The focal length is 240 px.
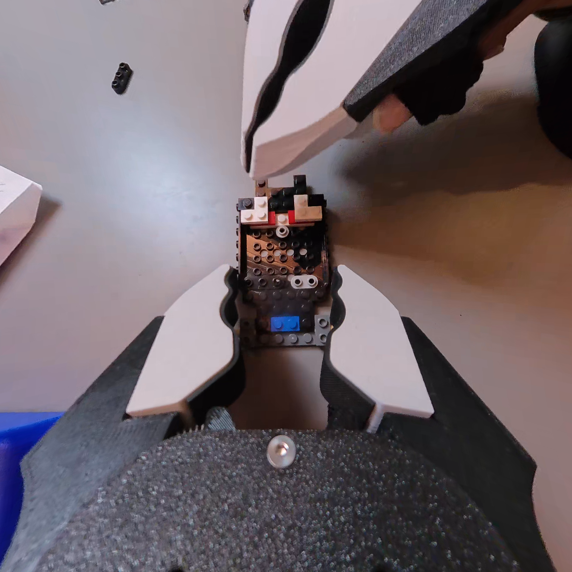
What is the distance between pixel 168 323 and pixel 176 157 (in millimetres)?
135

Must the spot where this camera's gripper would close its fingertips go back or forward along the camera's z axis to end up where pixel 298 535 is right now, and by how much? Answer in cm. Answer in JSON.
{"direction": "back", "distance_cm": 10.4}

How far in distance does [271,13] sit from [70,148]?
17.0 centimetres

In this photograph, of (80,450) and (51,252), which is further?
(51,252)

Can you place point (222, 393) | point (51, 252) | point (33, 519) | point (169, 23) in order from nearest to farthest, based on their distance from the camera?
point (33, 519) → point (222, 393) → point (51, 252) → point (169, 23)

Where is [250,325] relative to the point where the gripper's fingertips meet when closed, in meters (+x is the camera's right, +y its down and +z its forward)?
(-0.019, 0.032, -0.006)

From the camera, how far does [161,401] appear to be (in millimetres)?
61

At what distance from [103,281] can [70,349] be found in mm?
44

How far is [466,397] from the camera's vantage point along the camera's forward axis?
64mm

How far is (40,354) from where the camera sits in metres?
0.143

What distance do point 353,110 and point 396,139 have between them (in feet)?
0.345

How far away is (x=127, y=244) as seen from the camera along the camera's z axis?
155 mm

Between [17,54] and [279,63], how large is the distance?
0.829ft

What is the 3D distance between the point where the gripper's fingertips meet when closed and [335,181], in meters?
0.070

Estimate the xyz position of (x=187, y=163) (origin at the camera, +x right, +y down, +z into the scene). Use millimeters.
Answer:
(-68, -84, 165)

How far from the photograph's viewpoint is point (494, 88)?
0.167m

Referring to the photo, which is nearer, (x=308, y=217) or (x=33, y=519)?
(x=33, y=519)

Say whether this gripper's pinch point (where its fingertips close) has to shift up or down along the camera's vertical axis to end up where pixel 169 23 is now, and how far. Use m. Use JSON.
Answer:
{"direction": "up", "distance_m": 0.198}

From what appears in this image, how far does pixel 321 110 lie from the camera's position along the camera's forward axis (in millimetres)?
84

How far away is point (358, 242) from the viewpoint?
5.90 inches

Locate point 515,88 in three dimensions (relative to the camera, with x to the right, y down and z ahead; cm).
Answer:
(15.9, -13.7, 16.6)

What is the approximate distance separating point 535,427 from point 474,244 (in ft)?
0.338

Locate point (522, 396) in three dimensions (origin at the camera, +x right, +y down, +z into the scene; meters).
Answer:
(0.127, 0.059, 0.129)

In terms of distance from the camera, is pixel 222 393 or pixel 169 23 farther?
pixel 169 23

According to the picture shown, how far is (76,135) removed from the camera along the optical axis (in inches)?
6.79

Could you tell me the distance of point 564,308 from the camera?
0.137 m

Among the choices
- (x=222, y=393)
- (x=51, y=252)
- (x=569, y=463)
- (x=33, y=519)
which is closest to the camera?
(x=33, y=519)
